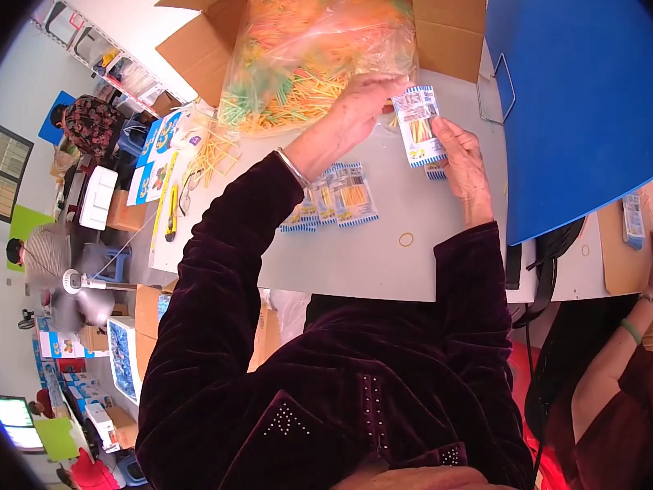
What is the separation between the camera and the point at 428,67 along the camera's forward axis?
14.35 inches

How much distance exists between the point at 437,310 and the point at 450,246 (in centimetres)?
9.8

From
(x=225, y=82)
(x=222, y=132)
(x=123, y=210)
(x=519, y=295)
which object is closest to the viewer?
(x=519, y=295)

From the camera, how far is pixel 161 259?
53.2 cm

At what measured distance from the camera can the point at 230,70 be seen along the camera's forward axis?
0.41 m

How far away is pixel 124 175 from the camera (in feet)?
6.08

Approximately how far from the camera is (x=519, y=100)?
0.27 m

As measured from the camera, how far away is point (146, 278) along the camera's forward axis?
1525mm

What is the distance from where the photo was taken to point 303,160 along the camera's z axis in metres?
0.26

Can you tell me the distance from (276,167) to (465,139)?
236 millimetres

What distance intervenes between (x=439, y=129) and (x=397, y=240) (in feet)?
0.58

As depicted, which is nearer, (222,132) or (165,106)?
(222,132)

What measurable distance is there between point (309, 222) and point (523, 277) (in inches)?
14.06

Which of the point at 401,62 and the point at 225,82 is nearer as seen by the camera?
the point at 401,62

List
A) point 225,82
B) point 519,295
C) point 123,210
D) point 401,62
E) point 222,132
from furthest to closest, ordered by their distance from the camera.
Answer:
1. point 123,210
2. point 222,132
3. point 225,82
4. point 401,62
5. point 519,295

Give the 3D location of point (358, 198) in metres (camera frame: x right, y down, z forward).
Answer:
(0.051, -0.074, 0.395)

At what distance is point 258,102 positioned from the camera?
1.438ft

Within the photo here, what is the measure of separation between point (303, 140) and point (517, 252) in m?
0.34

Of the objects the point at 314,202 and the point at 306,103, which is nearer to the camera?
the point at 314,202

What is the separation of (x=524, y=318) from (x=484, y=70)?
512 mm

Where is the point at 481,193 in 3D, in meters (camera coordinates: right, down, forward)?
(0.193, -0.065, 0.265)

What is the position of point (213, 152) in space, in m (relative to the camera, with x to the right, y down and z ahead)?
(-0.274, -0.219, 0.527)

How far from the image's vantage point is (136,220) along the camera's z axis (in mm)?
1515
